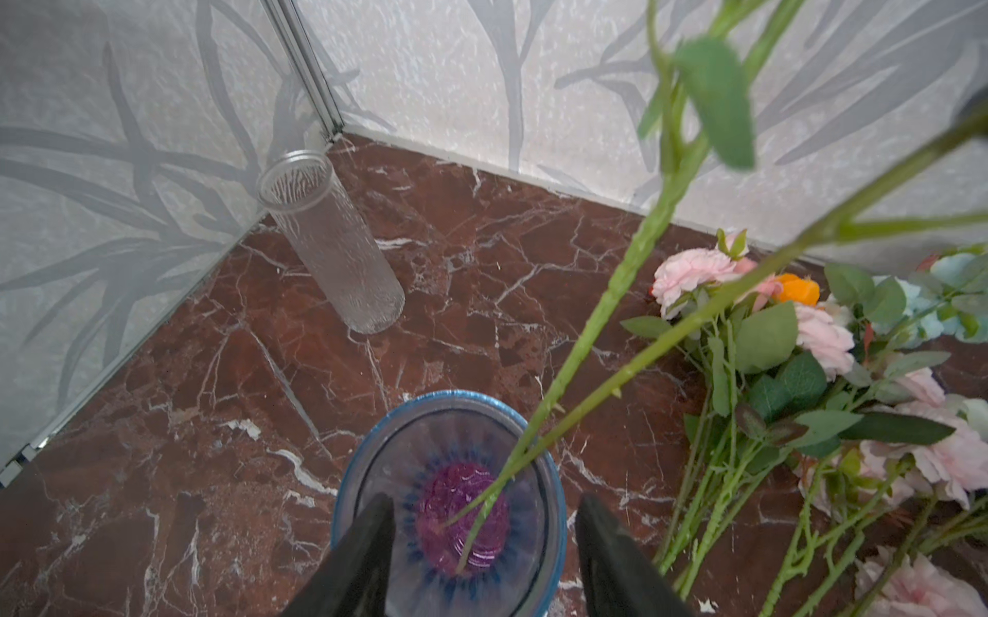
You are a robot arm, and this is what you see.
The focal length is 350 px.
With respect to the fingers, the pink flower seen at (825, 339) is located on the right.
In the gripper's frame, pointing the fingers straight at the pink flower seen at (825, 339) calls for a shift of 0.30 meters to the right and 0.07 meters down.
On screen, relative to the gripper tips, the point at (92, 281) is higher.
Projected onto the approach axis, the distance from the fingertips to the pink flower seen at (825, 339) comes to 0.19 meters.
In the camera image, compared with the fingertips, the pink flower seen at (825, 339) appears higher.
